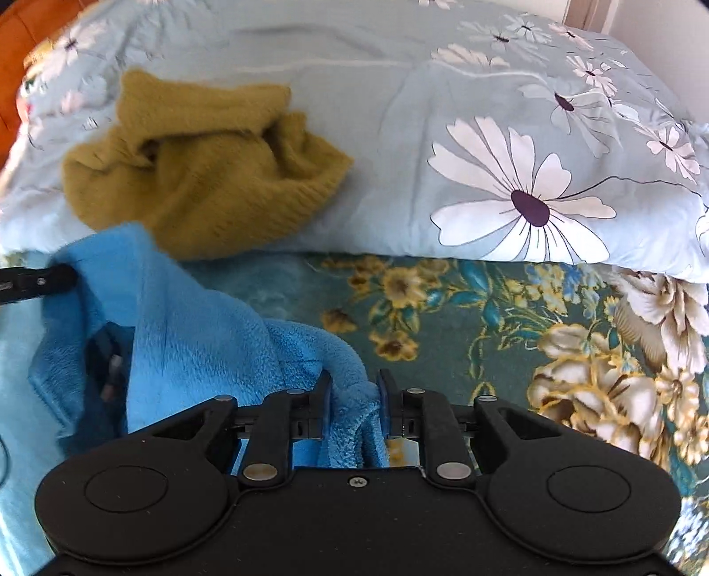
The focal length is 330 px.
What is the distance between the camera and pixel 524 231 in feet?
0.851

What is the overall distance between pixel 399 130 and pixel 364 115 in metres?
0.049

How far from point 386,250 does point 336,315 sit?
0.075m

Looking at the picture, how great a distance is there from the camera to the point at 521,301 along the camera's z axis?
0.296 meters

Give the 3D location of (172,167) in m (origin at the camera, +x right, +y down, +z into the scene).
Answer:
(-0.182, -0.125, 0.264)

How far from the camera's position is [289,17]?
1.927ft

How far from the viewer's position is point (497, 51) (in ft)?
1.604

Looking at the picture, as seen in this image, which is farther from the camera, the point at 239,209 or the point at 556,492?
the point at 239,209

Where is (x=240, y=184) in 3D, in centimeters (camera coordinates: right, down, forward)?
(-10.2, -9.7, 25.7)

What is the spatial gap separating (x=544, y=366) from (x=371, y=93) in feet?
1.181

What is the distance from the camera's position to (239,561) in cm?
3.4

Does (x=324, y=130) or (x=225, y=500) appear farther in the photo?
(x=324, y=130)

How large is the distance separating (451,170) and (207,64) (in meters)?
0.576

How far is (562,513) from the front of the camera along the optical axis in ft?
0.130

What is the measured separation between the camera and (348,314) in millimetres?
299

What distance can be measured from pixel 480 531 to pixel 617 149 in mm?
465

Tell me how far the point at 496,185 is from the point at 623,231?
144 millimetres

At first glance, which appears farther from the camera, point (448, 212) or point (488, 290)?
point (488, 290)

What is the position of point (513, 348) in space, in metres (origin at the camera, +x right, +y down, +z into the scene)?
(0.139, 0.046, 0.277)

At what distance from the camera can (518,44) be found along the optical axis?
52.0 cm

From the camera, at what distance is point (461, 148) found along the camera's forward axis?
0.297 meters
